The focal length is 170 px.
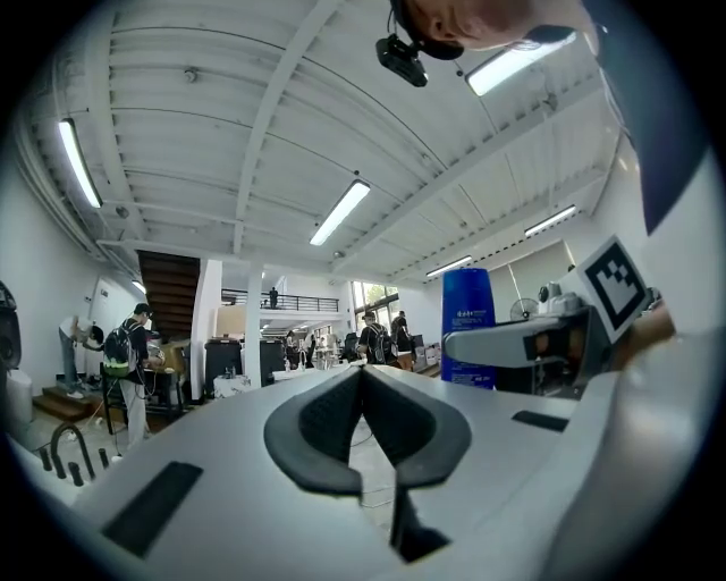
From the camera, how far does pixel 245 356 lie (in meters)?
2.080

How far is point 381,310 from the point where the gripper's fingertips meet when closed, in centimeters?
600.8

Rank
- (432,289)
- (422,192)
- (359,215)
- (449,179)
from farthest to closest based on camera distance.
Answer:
(432,289) > (359,215) > (422,192) > (449,179)

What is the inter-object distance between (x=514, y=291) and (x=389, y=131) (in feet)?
16.559

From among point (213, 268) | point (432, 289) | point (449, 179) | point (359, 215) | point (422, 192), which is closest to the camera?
point (449, 179)

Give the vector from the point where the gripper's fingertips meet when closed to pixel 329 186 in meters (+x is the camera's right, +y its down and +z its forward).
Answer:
(-0.354, -1.166, 1.642)

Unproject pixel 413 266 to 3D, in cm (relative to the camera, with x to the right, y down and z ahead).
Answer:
(132.9, -47.8, 413.7)

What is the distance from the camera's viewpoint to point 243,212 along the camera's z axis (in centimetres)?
168.6

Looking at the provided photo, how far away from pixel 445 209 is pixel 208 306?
440.8 centimetres

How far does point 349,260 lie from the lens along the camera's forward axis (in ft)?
10.110

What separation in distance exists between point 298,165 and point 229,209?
111.0cm

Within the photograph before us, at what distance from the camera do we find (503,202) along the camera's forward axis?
212.3 centimetres

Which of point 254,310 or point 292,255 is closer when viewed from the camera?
point 254,310

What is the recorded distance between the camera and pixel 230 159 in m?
1.166

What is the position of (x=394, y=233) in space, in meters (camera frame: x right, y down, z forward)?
(0.573, -0.881, 2.786)

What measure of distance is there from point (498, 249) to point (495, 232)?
159.9 cm

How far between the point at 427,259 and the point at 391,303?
8.182ft

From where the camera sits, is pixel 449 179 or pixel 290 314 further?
pixel 290 314

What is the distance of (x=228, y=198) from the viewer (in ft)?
5.182

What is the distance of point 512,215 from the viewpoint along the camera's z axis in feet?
7.775

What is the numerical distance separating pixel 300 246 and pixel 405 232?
1.832 meters

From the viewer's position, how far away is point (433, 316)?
17.760 ft

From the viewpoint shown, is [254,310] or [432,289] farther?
[432,289]

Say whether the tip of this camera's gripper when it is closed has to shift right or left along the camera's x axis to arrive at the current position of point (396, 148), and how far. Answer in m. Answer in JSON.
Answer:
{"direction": "right", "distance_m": 0.342}

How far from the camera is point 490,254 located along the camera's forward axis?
13.507 ft

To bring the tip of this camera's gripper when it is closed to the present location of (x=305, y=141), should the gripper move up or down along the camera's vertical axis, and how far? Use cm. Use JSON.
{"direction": "up", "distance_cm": 133.1}

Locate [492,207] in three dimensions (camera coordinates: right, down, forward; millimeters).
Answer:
(2177, -1284, 2241)
